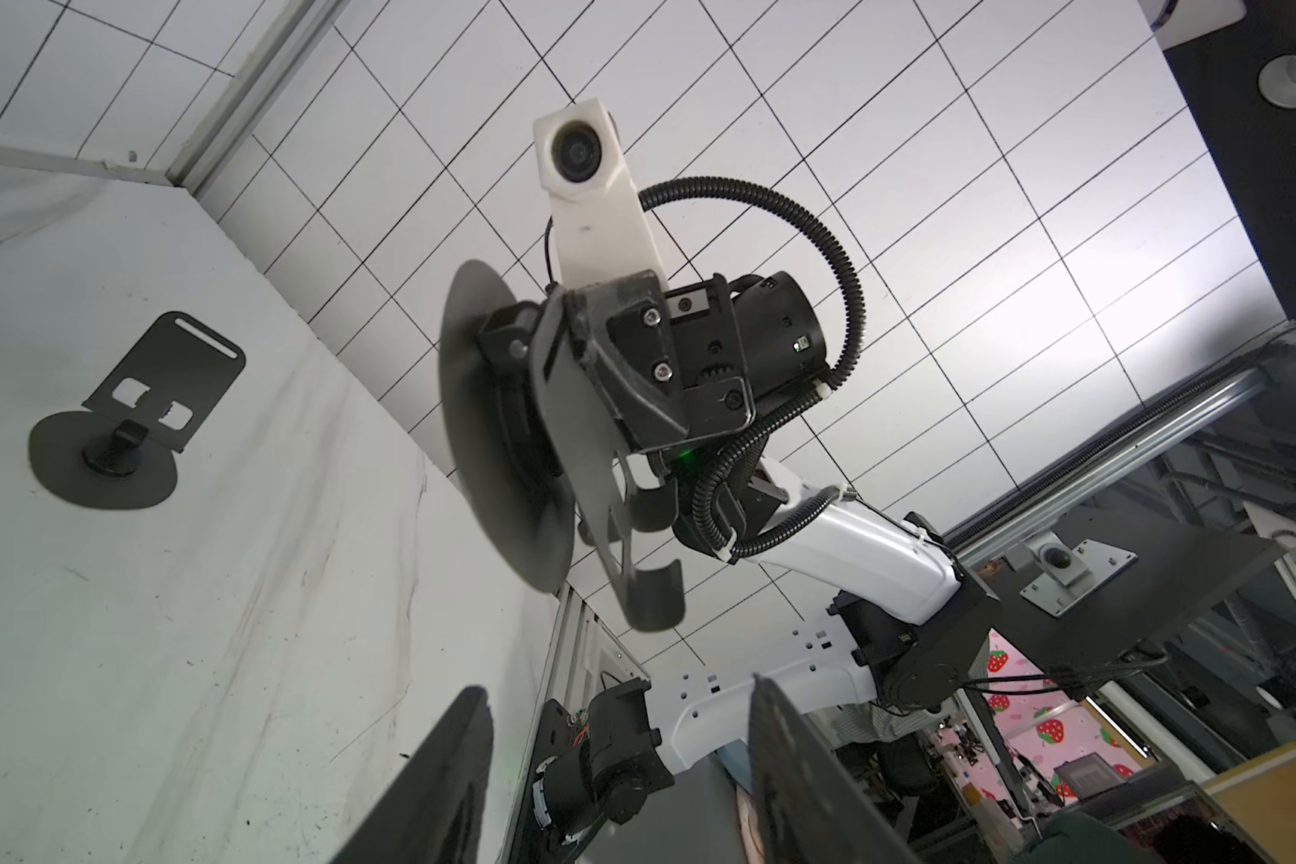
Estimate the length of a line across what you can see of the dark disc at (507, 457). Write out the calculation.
Physical span: about 7.7 cm
Endpoints: (455, 276), (546, 591)
Apparent span = sqrt((546 - 455)^2 + (591 - 276)^2) = 328 px
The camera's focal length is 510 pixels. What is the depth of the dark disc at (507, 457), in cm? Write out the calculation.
Depth = focal length * physical span / apparent span = 510 * 7.7 / 328 = 12.0 cm
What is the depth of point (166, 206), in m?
0.575
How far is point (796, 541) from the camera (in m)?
0.341
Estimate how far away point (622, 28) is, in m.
0.573
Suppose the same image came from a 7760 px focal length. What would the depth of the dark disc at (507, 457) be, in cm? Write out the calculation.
Depth = focal length * physical span / apparent span = 7760 * 7.7 / 328 = 182.2 cm
